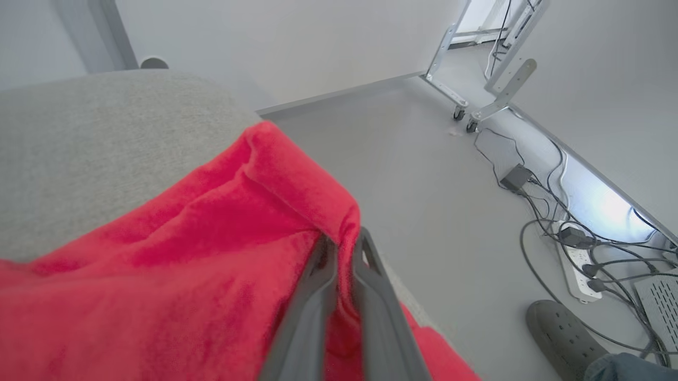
- Give me the range from the camera to pixel <92, 144>. [millimetres] A rough figure will do.
- Approximately 221 millimeters.
- Give me the range from the camera to pixel <72, 220>. [millimetres] A rough figure will do.
- Approximately 183 millimeters.
- Give me the range from the camera to pixel <100, 41>. [millimetres] A rough figure will do.
- Approximately 340 millimeters.
